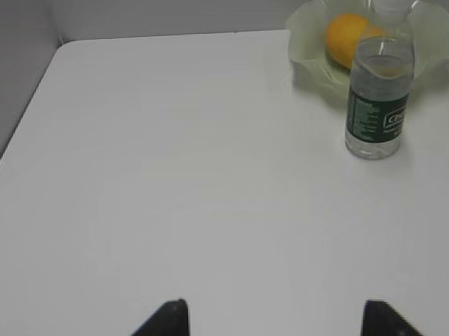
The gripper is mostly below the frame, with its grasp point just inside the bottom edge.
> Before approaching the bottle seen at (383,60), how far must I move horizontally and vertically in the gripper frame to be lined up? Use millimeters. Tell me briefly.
Go 105 millimeters to the right and 47 millimeters up.
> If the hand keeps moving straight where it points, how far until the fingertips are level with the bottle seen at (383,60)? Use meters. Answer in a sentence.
The approach depth from the fingertips to the bottle seen at (383,60) is about 0.343 meters.
